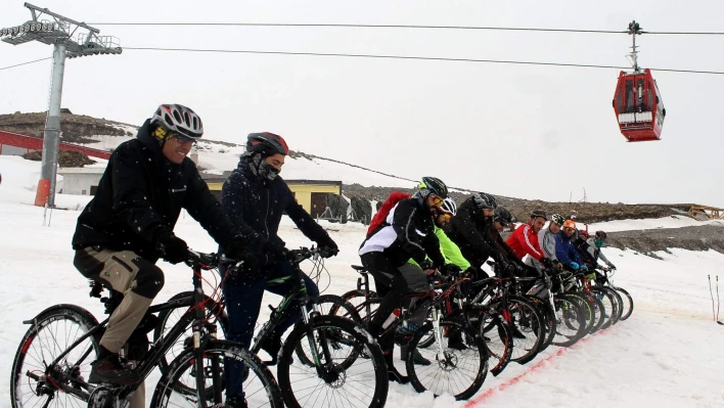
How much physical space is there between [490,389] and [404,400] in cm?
104

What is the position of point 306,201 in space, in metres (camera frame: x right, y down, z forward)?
(-3.33, -0.12, 31.78)

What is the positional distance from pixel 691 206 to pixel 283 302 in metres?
39.8

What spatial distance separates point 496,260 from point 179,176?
474cm

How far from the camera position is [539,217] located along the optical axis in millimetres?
8648

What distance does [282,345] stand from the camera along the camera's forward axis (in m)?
3.99

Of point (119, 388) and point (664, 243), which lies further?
point (664, 243)

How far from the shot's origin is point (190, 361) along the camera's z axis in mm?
3221

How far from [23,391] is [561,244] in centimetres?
806

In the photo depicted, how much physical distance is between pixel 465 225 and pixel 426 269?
1724mm

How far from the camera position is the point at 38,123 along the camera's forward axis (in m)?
64.5

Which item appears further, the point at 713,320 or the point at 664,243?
the point at 664,243

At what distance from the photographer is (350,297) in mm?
6645

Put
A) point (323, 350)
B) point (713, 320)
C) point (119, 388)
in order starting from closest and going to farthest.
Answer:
point (119, 388) → point (323, 350) → point (713, 320)

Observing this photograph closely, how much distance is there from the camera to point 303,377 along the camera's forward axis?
4168 mm

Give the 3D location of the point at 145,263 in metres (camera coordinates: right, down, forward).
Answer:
(-1.34, 0.37, 3.29)

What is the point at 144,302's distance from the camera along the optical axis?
10.6 ft

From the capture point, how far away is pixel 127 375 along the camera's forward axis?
127 inches

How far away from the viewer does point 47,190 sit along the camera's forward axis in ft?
76.1

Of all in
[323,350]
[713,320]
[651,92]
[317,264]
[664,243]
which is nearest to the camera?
[323,350]

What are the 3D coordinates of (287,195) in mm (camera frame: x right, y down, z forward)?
(-658, -73, 4723)

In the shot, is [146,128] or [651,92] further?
[651,92]

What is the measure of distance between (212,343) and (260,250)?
29.7 inches
